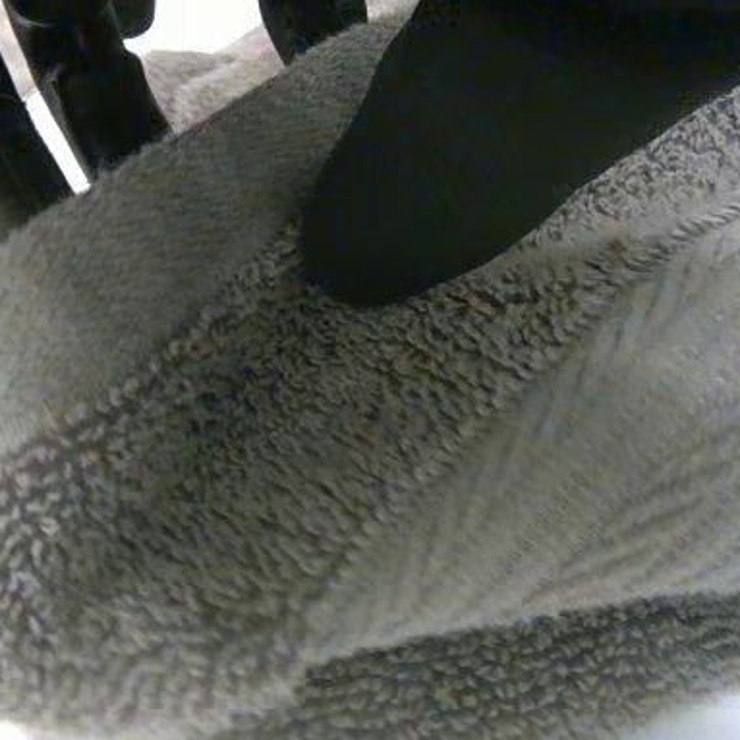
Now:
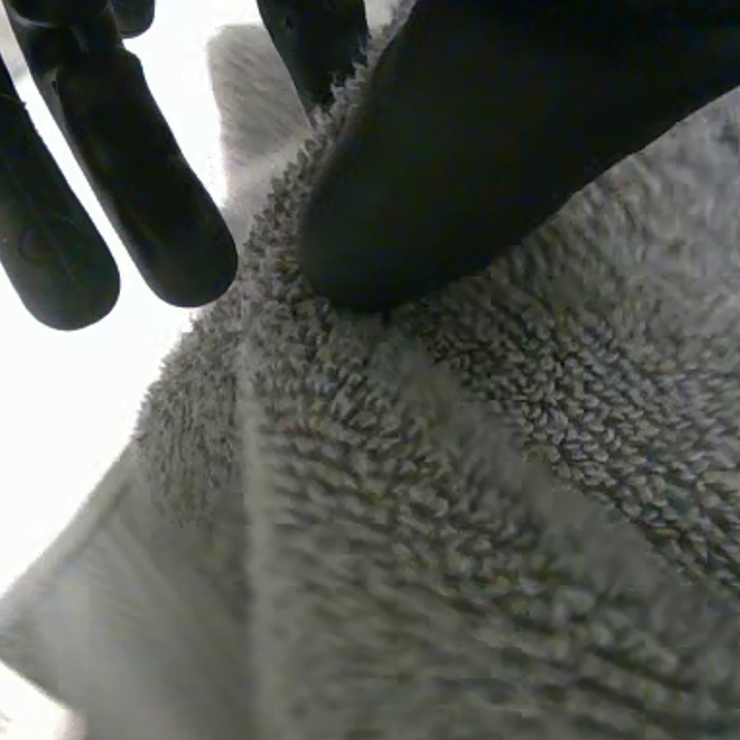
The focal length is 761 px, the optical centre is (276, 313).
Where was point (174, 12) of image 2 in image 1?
[155, 30]
